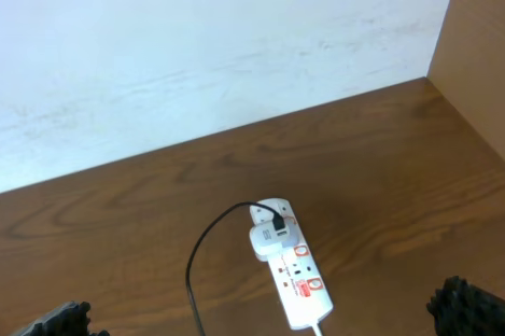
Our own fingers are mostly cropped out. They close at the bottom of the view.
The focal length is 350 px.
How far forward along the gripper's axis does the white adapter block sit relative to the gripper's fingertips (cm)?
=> 30 centimetres
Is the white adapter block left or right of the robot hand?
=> right
